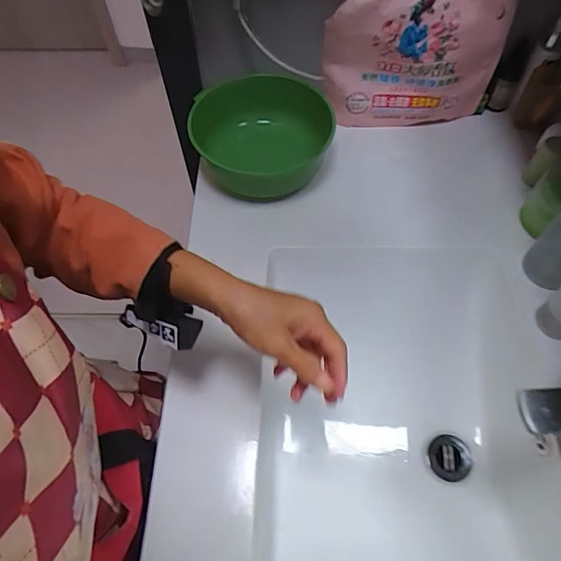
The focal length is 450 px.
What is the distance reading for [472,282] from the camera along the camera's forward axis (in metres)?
0.577

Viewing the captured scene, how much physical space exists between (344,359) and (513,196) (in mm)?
418

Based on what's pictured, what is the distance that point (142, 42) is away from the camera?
2.025 m

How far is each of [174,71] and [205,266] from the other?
452mm

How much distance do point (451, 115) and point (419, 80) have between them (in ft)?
0.335

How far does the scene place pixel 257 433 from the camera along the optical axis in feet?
1.566

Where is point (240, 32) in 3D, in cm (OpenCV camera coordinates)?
(-5.6, -34.4, 61.8)

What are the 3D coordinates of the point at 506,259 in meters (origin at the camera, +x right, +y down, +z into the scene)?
(0.296, -0.027, 0.582)

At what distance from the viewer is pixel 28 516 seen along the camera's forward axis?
222 mm

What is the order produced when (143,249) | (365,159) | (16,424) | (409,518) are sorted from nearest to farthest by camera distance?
(16,424) → (143,249) → (409,518) → (365,159)

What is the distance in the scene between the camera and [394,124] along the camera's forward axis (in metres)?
0.706

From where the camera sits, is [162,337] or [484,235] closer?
[162,337]

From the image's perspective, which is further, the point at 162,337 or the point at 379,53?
the point at 379,53

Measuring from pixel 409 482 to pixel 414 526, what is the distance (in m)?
0.055

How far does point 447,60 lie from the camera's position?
0.607 m

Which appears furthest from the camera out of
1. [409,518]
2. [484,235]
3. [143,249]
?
[484,235]

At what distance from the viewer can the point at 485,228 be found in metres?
0.605

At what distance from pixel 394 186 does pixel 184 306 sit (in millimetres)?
375

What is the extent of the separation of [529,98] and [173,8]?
0.560 meters

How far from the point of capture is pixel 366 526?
0.541 metres

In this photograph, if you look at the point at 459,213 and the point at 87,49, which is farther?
the point at 87,49

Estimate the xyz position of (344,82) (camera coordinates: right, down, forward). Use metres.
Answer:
(0.092, -0.286, 0.645)

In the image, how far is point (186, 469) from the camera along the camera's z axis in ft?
1.539
